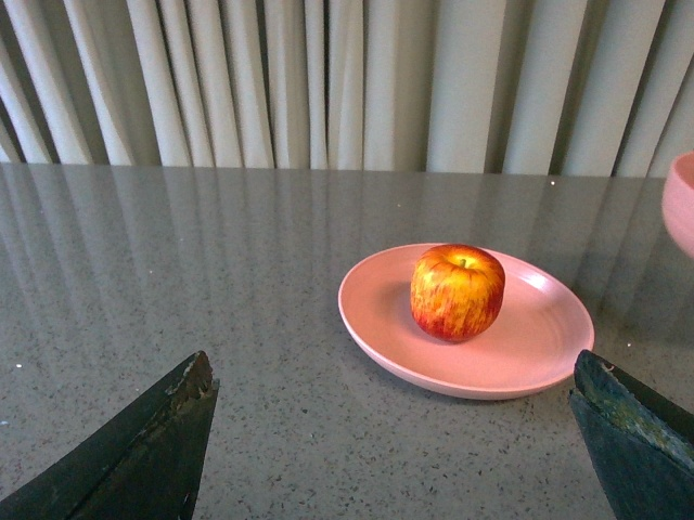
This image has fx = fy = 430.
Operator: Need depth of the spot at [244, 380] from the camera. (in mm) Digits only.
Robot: 304
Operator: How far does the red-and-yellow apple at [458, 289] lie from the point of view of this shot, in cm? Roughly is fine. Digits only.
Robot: 30
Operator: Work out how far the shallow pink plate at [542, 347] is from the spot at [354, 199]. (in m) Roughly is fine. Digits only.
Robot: 0.36
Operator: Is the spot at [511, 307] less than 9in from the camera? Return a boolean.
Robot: False
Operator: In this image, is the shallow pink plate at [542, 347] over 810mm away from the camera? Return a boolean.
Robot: False
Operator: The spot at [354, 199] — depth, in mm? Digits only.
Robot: 624
